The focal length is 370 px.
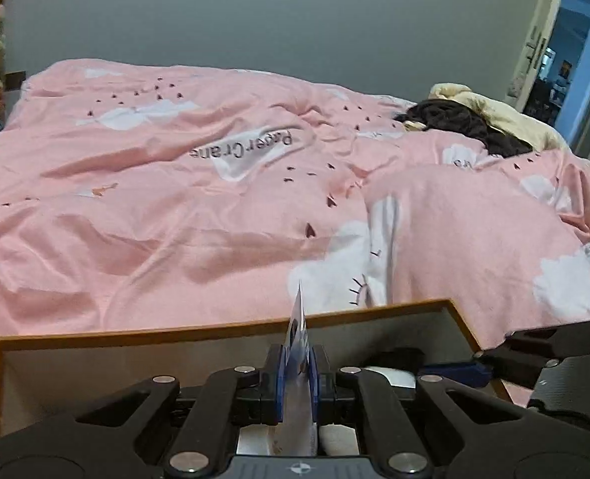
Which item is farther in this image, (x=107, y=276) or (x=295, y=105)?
(x=295, y=105)

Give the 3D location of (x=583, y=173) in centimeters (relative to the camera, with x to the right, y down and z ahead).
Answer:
(51.2, -12.8, 50.9)

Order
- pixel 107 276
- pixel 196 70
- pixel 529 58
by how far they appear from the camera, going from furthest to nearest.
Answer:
pixel 529 58 → pixel 196 70 → pixel 107 276

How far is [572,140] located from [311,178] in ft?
10.644

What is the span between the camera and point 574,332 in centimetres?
16.6

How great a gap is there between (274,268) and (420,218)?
0.534ft

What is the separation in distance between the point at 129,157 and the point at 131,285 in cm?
27.7

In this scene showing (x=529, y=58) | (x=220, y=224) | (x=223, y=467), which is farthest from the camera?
(x=529, y=58)

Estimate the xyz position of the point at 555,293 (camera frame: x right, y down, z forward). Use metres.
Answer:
(0.219, 0.042, 0.254)

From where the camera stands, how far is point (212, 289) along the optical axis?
334 mm

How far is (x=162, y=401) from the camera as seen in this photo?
0.263 ft

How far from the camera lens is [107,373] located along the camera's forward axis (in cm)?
18.6

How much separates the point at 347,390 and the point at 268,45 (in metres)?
1.880

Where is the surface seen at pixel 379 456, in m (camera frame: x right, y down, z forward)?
(0.016, 0.040, 0.059)

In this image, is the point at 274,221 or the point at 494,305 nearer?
the point at 494,305

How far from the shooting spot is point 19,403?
0.513ft

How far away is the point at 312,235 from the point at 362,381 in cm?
29.3

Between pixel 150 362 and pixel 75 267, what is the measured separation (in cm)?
15.5

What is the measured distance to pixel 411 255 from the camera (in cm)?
36.2

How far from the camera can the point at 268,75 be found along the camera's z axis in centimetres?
76.7

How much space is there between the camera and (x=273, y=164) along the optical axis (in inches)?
20.63

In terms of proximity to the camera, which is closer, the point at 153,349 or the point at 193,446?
the point at 193,446

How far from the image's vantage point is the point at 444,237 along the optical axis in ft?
1.134
